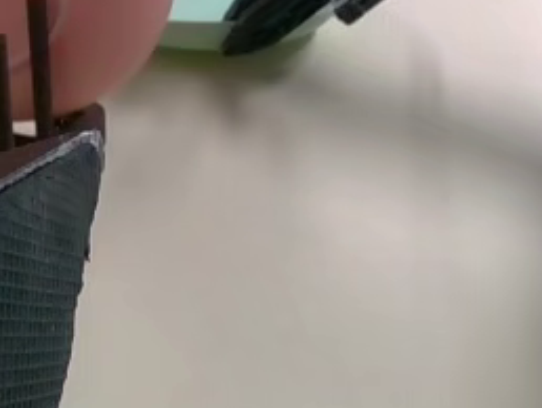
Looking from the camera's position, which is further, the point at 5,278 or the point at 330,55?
the point at 330,55

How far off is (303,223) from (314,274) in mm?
31

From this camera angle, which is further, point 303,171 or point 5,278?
point 303,171

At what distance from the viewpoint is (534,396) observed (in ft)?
1.05

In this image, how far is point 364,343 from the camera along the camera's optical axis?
1.086 feet

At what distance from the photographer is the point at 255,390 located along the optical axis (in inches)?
12.15

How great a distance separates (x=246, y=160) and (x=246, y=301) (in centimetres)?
9.5

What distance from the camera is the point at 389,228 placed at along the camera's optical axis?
15.25 inches

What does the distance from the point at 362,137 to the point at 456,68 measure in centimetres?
11.1

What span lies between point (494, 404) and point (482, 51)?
0.952 feet

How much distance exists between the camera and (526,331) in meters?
0.34

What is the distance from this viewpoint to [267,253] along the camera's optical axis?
1.196 ft

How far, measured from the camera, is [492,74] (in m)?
0.51

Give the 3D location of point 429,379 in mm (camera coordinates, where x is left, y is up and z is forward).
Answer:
(-60, -65, 320)

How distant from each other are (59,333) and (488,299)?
291mm

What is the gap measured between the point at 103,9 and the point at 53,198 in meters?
0.27

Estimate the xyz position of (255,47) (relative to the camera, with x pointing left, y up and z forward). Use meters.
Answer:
(0.009, 0.093, 0.488)

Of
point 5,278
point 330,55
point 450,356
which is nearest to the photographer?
point 5,278

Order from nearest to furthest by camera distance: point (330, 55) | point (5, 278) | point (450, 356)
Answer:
point (5, 278), point (450, 356), point (330, 55)

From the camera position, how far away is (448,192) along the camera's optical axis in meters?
0.41

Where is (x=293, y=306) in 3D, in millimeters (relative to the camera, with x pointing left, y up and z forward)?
(-9, -40, 343)

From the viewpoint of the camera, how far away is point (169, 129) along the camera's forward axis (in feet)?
1.41
